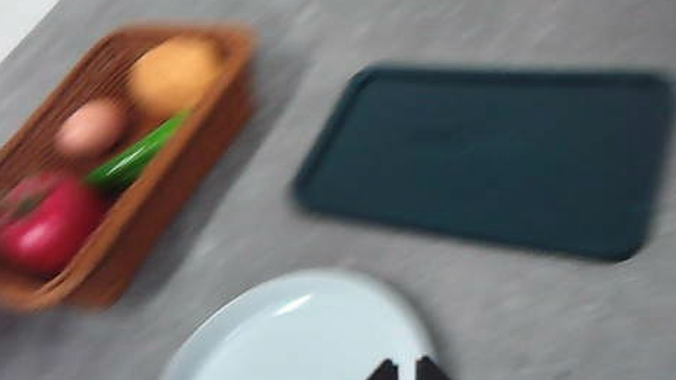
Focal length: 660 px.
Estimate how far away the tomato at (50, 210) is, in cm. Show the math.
Physical span ≈ 8.0 cm
Edge pixels: (10, 262), (77, 178)
Span in the image = √((77 − 10)² + (262 − 178)²) = 107 px
Distance = focal length × physical span ÷ span in the image = 660 × 8.0 ÷ 107 = 49.3 cm
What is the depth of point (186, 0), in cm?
78.2
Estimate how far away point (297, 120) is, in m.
0.577
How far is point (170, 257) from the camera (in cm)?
52.2
